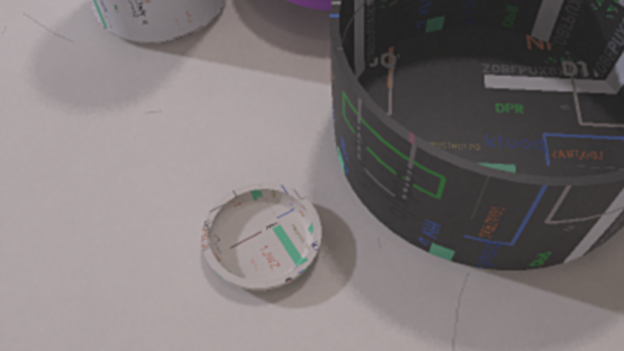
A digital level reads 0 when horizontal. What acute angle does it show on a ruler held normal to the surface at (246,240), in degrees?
90

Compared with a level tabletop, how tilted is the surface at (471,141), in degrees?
0

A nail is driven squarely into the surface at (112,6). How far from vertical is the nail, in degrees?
90

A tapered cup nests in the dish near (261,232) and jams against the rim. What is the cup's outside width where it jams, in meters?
0.044

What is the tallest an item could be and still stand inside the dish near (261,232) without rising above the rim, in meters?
0.006

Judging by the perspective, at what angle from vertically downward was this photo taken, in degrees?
34

